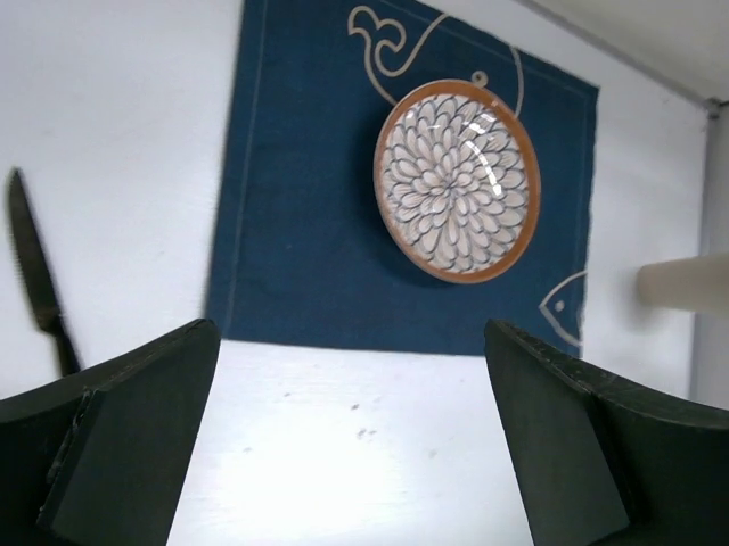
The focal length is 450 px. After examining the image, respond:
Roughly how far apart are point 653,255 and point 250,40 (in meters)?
0.61

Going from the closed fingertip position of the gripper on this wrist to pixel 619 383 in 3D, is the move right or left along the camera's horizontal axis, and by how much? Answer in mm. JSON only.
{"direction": "right", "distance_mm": 56}

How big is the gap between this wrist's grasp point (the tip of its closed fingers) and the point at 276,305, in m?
0.26

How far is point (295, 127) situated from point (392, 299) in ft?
0.62

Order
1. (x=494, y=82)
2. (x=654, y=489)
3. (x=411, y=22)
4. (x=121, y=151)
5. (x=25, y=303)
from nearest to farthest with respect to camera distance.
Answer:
(x=654, y=489)
(x=25, y=303)
(x=121, y=151)
(x=411, y=22)
(x=494, y=82)

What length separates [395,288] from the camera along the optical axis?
0.45 meters

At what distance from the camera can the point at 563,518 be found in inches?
3.65

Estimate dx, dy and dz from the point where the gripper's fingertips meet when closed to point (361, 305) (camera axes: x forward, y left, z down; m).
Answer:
(0.284, 0.000, 0.009)

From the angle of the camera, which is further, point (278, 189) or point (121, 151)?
point (278, 189)

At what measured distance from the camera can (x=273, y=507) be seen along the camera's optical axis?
39.6 centimetres

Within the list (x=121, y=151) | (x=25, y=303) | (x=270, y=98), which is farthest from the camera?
(x=270, y=98)

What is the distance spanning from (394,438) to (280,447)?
0.12 meters

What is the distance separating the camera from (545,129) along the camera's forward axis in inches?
21.57

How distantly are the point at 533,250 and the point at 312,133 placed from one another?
297mm

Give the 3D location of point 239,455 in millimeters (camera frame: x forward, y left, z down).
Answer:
(383, 111, 152)

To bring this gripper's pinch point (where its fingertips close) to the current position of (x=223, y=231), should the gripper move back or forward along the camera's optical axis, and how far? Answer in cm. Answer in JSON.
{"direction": "forward", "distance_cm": 22.8}

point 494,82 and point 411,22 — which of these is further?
point 494,82

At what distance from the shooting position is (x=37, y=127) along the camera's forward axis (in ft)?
1.05

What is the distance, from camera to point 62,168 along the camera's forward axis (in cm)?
32.8

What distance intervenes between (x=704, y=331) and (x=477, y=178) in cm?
50.7

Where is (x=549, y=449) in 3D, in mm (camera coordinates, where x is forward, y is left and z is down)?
(99, -41, 38)

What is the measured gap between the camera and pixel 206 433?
14.61 inches

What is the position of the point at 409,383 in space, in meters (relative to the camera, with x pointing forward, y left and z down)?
(0.459, -0.043, 0.108)

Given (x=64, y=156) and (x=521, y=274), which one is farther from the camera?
(x=521, y=274)

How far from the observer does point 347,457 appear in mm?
428

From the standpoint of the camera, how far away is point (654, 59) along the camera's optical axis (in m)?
0.65

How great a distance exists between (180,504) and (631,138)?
706 millimetres
